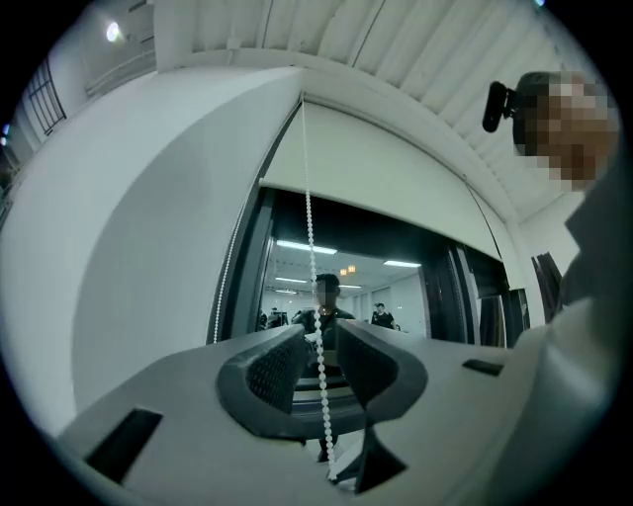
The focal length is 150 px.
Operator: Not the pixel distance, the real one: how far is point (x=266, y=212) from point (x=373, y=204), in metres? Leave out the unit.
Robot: 0.298
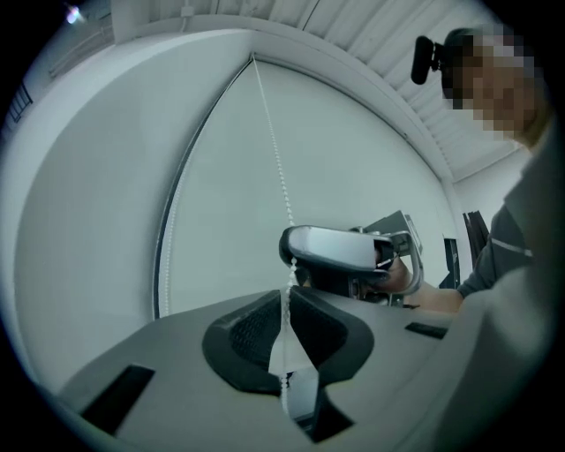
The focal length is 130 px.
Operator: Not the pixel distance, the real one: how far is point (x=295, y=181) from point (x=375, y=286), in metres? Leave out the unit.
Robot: 0.255
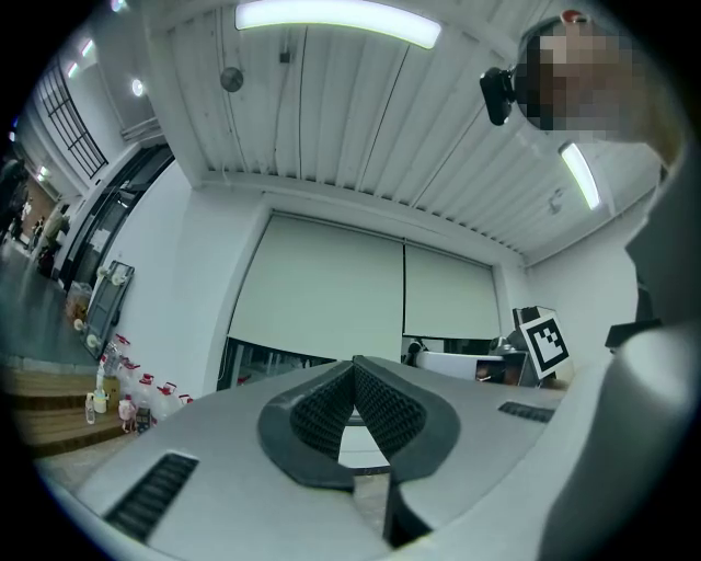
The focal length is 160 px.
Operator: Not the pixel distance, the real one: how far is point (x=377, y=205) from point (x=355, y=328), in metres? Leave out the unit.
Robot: 1.289
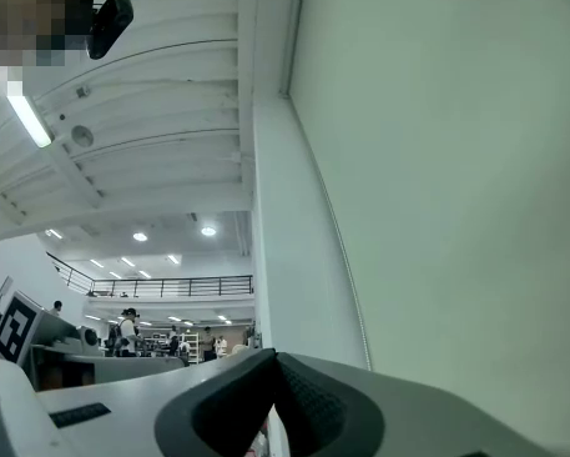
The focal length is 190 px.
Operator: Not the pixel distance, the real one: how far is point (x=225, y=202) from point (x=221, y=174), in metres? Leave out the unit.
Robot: 0.290
